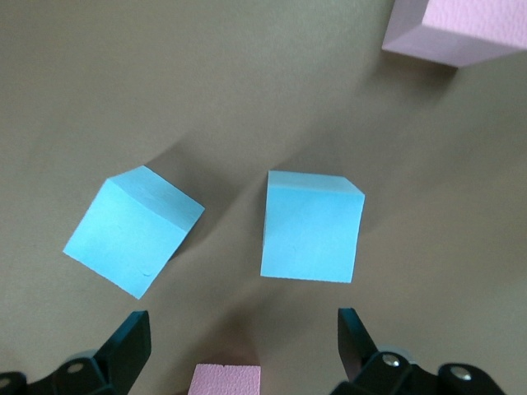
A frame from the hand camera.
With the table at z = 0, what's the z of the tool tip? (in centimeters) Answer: 10
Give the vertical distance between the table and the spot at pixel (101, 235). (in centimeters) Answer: 6
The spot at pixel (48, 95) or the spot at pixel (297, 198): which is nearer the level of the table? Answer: spot at pixel (48, 95)
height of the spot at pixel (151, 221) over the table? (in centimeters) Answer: 6
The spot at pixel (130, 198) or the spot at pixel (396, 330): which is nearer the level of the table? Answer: spot at pixel (396, 330)
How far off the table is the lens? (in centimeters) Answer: 24
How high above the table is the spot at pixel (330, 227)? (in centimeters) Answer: 6
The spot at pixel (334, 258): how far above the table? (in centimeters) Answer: 6
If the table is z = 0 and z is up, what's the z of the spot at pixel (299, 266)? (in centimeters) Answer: 6
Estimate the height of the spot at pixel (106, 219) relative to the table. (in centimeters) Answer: 6
